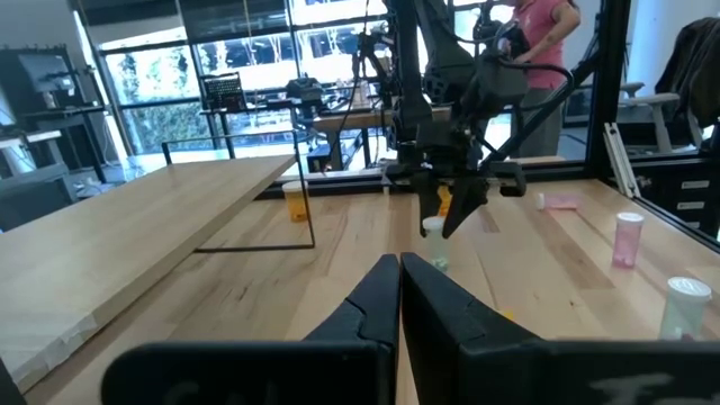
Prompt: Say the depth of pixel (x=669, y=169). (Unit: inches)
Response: approx. 27.0 inches

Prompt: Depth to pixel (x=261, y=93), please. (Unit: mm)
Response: approx. 3887 millimeters

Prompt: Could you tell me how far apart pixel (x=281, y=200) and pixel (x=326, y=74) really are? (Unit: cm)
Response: approx. 326.9 centimeters

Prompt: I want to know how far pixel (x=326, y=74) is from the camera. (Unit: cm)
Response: approx. 375.5 centimeters

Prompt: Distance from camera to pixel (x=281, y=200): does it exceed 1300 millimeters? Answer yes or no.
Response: no

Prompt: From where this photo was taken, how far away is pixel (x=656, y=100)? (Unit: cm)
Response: approx. 192.8 centimeters

